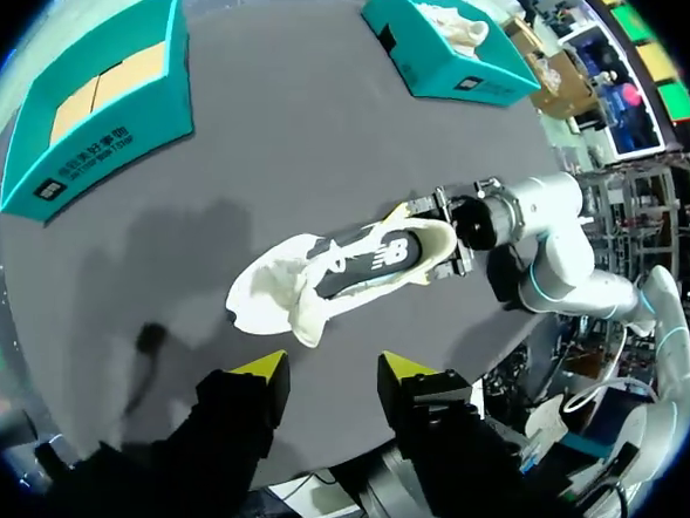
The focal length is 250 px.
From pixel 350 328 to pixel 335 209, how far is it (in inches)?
6.95

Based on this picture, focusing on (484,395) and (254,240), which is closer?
(254,240)

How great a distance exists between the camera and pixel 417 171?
396 mm

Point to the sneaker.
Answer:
(330, 271)

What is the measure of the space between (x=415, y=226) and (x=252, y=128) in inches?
10.82

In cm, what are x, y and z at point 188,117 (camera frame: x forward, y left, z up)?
(25.6, 22.1, 20.1)

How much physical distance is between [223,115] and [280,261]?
25.2 cm

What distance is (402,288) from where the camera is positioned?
38.5 centimetres

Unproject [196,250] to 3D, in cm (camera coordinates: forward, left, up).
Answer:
(29.6, 20.3, 1.3)

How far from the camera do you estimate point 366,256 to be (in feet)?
1.075

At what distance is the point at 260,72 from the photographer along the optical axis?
0.315 meters

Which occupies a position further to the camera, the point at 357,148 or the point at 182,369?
the point at 357,148

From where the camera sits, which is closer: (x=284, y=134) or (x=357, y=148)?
(x=284, y=134)

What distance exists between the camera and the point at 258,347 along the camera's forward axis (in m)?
0.319

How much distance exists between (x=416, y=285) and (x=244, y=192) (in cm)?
29.9

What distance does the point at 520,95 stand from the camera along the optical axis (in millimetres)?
410

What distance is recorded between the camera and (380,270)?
1.087 ft

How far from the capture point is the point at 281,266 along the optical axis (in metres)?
0.275
